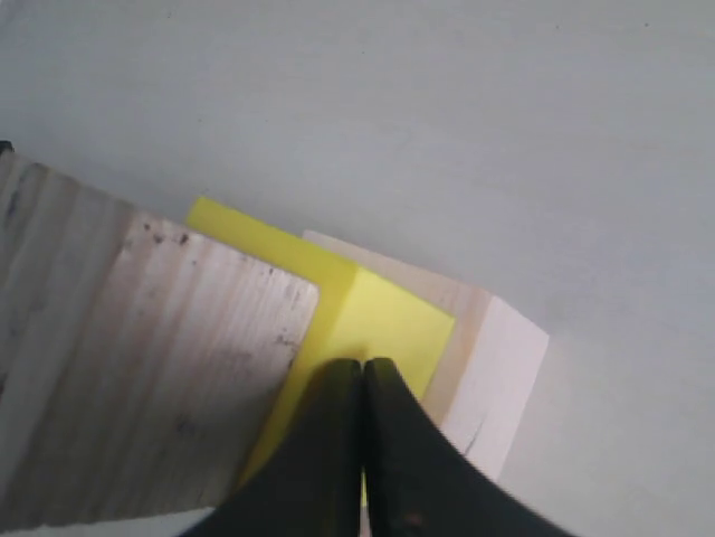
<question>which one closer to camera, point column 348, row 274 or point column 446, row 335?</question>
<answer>Point column 348, row 274.</answer>
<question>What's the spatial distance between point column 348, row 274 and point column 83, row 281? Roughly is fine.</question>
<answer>54 mm.</answer>
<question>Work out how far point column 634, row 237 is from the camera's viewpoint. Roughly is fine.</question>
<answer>221 mm.</answer>
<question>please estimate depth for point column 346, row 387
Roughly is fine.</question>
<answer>101 mm.</answer>
